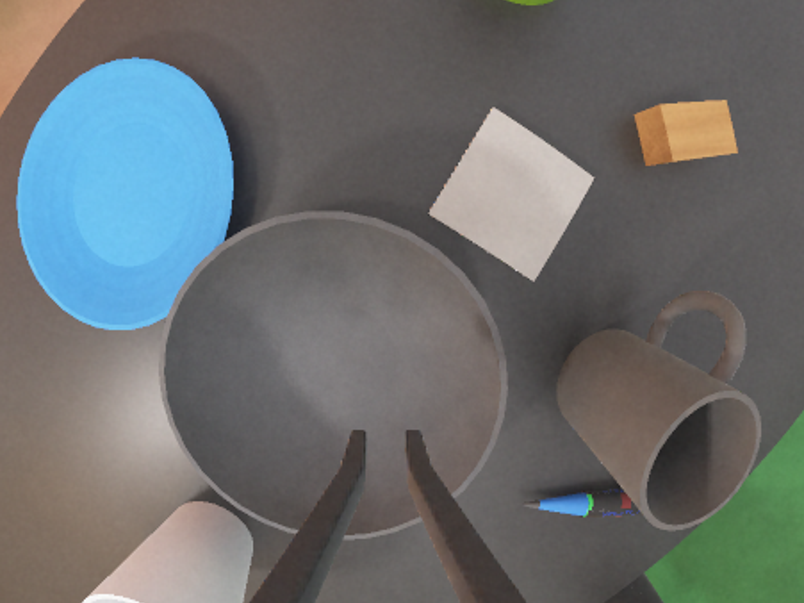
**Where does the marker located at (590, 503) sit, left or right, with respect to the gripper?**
Right

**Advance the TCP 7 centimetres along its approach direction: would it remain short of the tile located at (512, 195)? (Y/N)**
Y

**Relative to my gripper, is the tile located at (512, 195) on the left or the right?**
Right

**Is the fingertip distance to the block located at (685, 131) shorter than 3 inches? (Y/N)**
N

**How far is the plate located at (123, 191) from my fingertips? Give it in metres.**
0.201 metres

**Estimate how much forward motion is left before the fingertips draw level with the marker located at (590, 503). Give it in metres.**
0.069 metres

